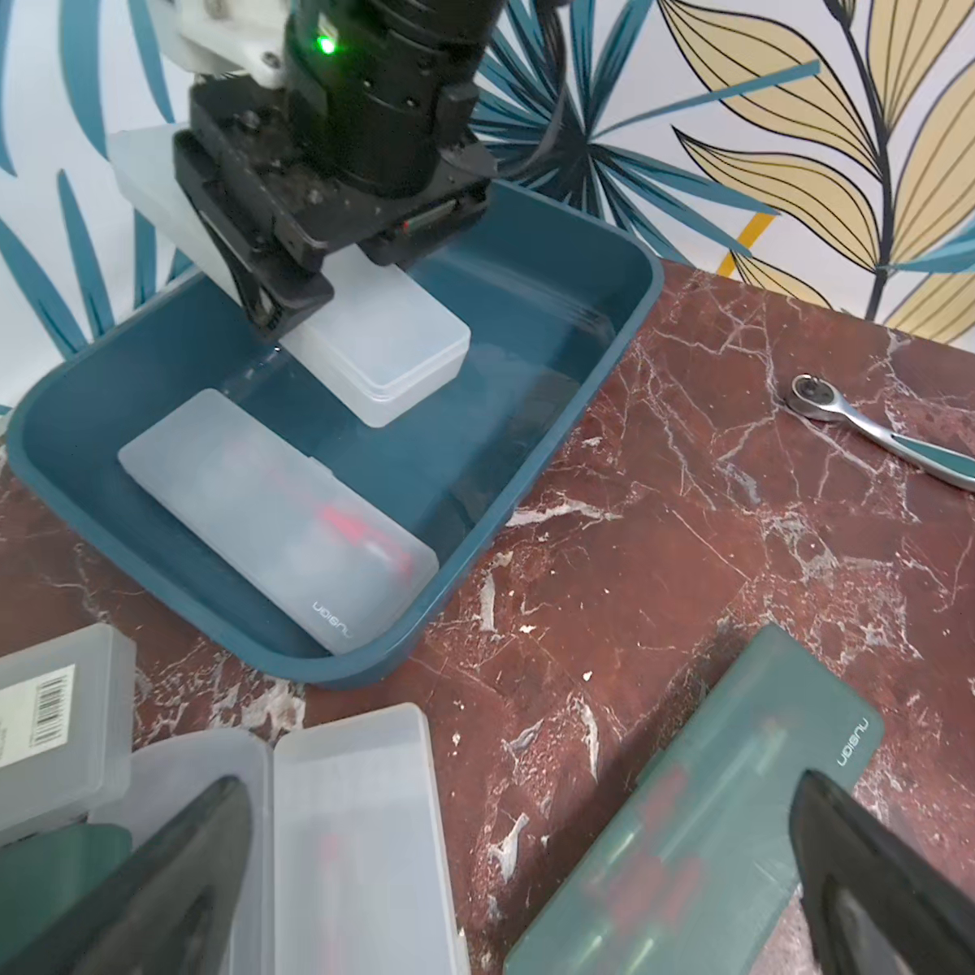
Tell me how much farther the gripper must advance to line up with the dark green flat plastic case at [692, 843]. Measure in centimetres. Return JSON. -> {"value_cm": 8.3}
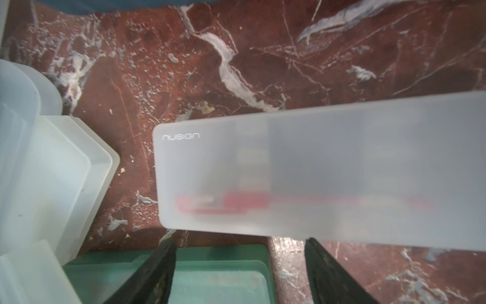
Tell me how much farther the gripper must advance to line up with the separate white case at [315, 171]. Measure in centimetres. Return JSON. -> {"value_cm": 2.3}
